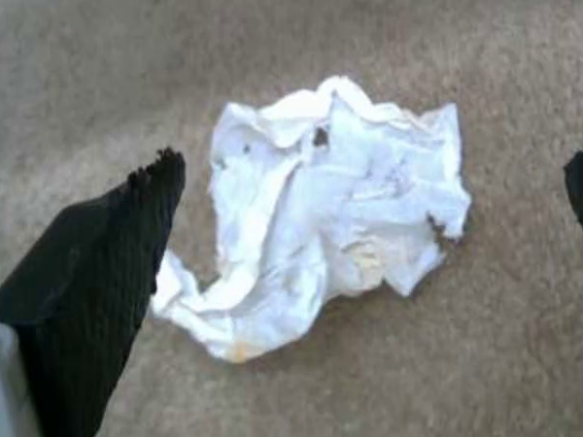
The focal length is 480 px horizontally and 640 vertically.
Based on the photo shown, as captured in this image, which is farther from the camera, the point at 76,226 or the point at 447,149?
the point at 447,149

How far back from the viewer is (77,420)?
0.08 m

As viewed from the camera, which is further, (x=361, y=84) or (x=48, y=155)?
(x=48, y=155)

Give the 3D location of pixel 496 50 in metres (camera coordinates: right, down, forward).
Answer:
(0.086, -0.053, 0.187)

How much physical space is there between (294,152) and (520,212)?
0.09 meters

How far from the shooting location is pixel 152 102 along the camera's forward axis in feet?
0.81

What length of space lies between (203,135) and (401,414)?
130 millimetres

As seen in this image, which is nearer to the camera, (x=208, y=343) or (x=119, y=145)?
(x=208, y=343)

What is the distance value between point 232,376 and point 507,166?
0.401 feet

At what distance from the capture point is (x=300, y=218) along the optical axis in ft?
0.60

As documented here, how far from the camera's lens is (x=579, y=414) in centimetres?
14.3

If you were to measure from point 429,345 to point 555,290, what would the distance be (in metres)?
0.04

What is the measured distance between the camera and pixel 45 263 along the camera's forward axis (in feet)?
0.28

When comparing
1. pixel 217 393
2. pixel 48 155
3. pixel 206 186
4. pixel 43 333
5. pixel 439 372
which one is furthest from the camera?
pixel 48 155

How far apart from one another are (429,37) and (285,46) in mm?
69

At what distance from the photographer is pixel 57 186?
25.1 cm

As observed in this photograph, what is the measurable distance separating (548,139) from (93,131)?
217 millimetres

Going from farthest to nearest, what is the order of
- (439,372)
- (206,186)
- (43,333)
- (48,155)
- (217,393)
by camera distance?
(48,155) > (206,186) > (217,393) > (439,372) > (43,333)

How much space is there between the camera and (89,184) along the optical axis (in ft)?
0.80

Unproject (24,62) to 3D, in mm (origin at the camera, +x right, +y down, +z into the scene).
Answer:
(-156, -70, 290)

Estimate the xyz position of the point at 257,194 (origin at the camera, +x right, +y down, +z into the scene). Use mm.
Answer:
(-13, -7, 192)

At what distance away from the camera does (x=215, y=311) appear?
0.605 feet

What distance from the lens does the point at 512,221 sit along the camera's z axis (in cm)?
16.7
